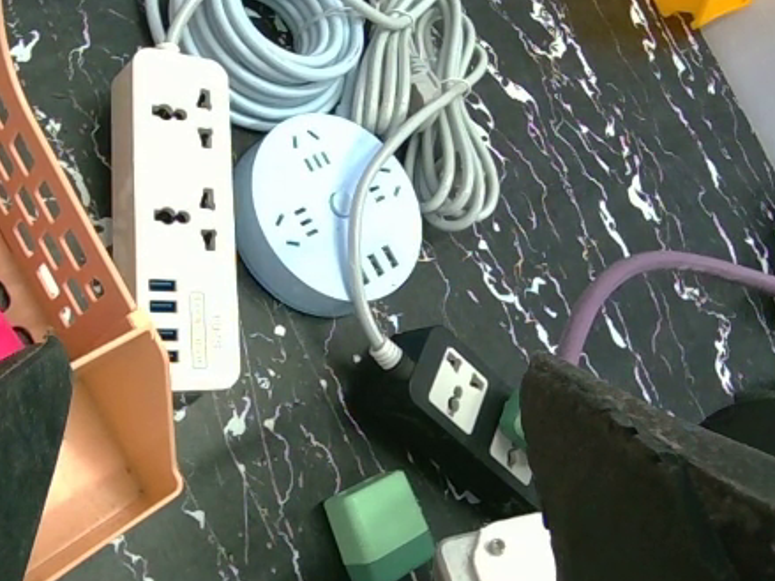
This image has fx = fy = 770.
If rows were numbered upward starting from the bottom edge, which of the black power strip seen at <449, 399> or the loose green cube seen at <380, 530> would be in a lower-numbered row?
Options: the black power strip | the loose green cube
the loose green cube
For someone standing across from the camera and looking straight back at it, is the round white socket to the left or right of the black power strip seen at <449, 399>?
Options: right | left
right
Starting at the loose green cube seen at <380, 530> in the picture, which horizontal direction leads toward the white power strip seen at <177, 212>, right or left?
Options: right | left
left
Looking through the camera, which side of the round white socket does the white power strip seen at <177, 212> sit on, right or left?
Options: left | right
left
